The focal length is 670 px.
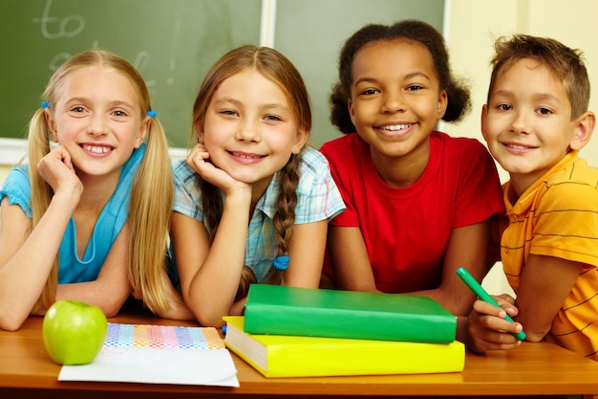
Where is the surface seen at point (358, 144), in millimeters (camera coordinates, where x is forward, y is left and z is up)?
(1756, -157, 146)

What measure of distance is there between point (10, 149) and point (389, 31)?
182 centimetres

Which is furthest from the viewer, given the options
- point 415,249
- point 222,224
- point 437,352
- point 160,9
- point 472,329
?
point 160,9

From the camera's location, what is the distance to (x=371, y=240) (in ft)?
5.49

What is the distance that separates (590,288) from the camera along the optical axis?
125 cm

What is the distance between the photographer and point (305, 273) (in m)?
1.39

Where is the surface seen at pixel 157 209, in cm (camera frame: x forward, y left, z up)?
(138, 29, -2)

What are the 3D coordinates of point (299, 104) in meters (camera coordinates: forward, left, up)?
(1.45, 0.00, 0.21)

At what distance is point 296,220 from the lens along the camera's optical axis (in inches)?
56.1

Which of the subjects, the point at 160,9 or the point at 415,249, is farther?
the point at 160,9

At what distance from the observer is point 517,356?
1.08 metres

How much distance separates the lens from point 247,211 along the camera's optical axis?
134 centimetres

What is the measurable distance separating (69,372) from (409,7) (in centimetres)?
262

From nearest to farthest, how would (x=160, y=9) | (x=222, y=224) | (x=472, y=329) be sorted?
(x=472, y=329) → (x=222, y=224) → (x=160, y=9)

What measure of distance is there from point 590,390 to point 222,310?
0.64m

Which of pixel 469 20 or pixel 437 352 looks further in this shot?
pixel 469 20

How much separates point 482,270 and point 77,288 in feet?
2.96

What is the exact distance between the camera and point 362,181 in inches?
66.6

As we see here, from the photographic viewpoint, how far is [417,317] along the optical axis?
0.92 metres

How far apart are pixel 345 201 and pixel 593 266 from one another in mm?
596

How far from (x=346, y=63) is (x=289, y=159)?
1.38 feet

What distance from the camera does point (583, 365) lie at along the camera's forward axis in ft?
3.36

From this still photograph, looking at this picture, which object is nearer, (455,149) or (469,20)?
(455,149)
